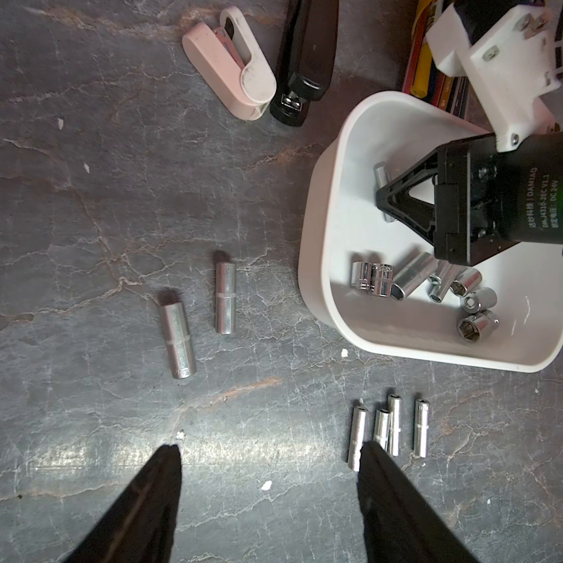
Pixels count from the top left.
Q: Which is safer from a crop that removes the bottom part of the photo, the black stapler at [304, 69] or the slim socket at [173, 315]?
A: The black stapler
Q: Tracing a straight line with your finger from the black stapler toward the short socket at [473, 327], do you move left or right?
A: Right
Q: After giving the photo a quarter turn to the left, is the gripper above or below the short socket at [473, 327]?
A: Below
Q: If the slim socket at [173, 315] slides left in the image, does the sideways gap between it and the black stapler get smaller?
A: No
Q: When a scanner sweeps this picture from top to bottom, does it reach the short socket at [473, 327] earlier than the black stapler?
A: No
